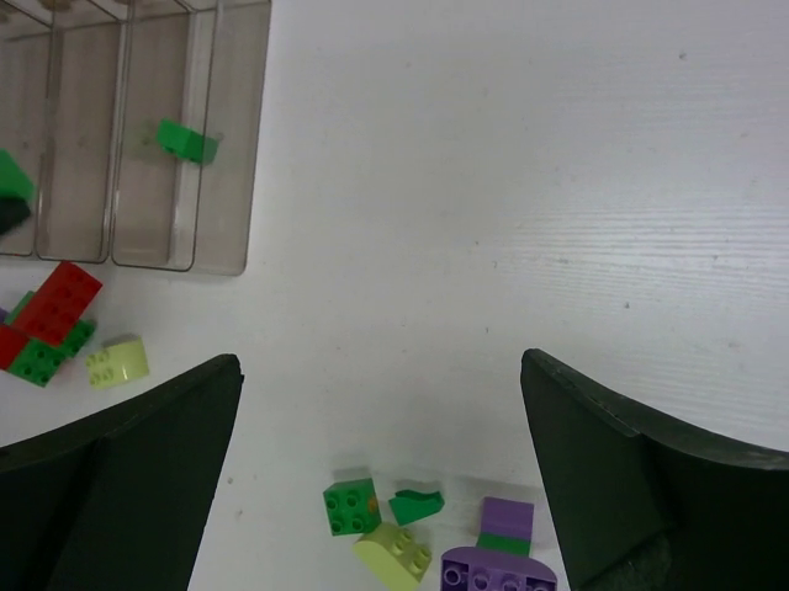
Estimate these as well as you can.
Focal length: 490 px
If the robot picked up the red plastic two-by-four lego brick at column 53, row 310, it would carry it to the thin green lego at column 199, row 148 by moving it to the right in the frame.
The horizontal direction the thin green lego at column 199, row 148 must move in the image to reach the green brick at column 351, row 501 is right.
The red plastic two-by-four lego brick at column 53, row 310 is the target; the vertical direction the green brick at column 351, row 501 needs to travel in the image is up.
